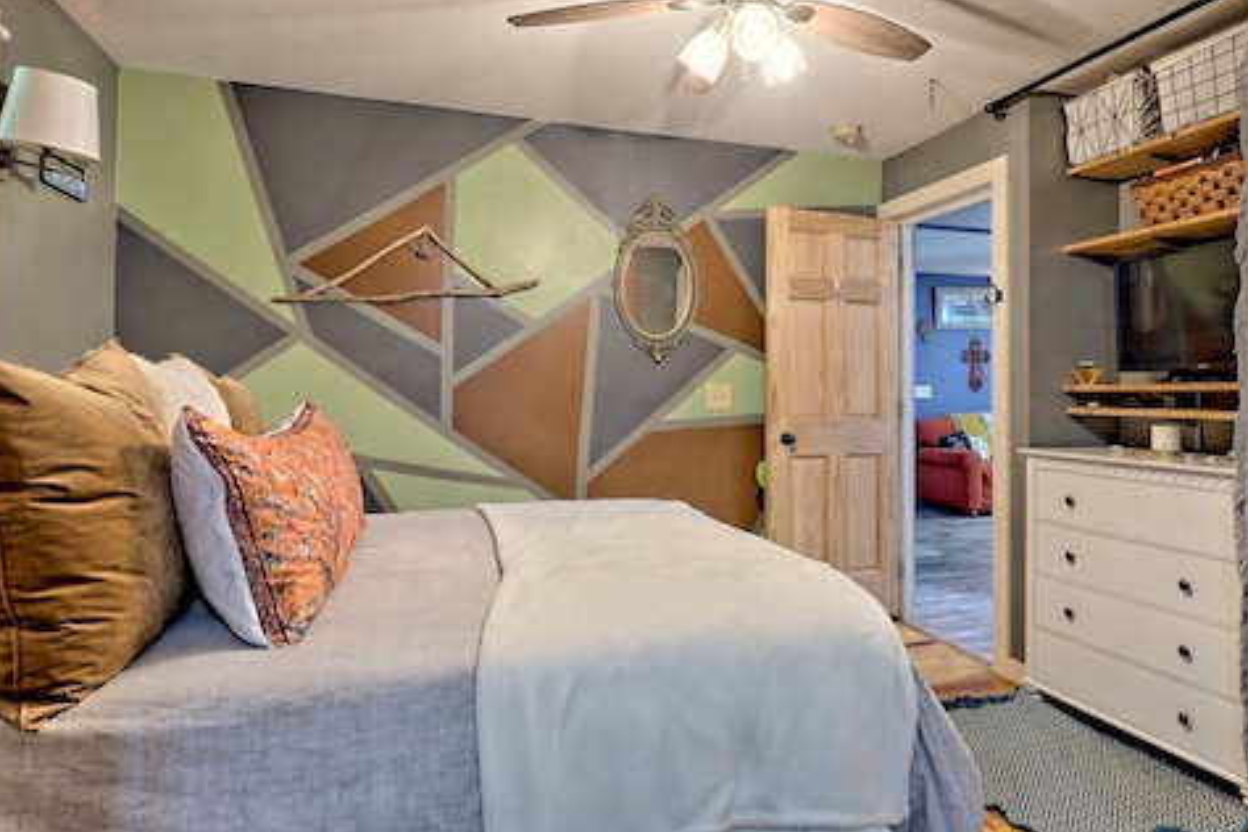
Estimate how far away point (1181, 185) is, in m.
2.621
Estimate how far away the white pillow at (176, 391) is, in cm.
190.1
